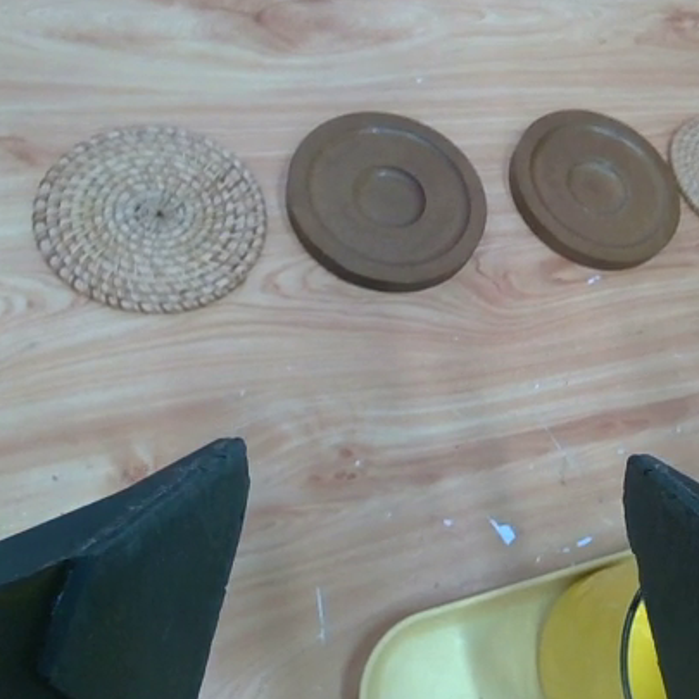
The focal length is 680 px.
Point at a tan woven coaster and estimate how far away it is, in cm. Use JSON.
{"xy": [147, 220], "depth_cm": 33.0}
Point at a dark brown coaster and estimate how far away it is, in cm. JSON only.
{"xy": [385, 197], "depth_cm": 36.6}
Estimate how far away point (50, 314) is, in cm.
30.6
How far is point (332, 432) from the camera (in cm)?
32.1
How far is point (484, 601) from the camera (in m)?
0.30
